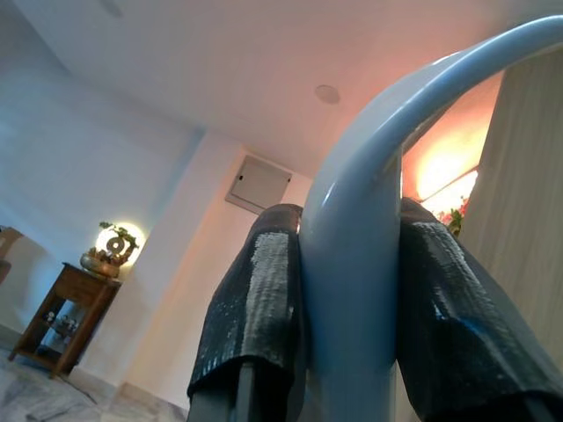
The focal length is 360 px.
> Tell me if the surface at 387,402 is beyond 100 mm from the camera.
no
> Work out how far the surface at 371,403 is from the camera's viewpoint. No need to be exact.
8 cm
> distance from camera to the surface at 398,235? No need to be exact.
7 cm
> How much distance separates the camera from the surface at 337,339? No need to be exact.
7 cm
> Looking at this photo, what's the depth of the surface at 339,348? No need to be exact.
7 cm
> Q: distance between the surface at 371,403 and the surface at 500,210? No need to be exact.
105 cm
